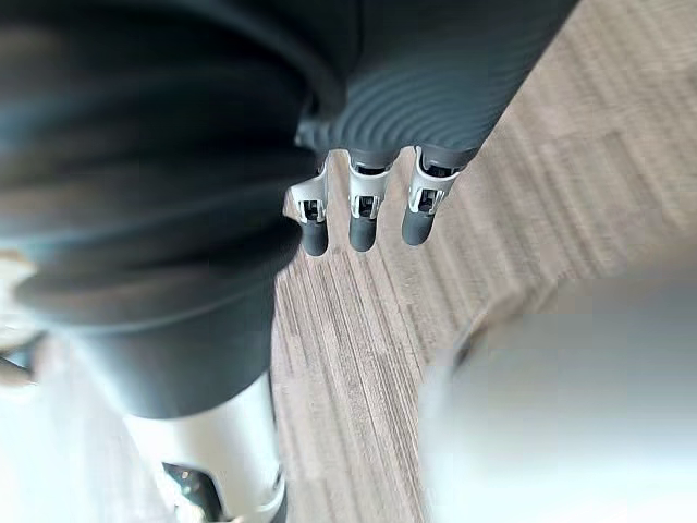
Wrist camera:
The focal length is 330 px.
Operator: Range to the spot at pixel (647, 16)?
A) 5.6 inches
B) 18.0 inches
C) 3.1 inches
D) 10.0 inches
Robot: B
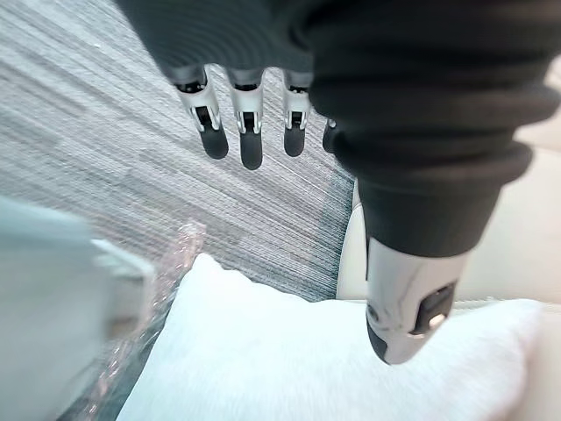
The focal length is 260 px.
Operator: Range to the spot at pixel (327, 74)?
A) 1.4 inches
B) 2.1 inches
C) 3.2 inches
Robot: B
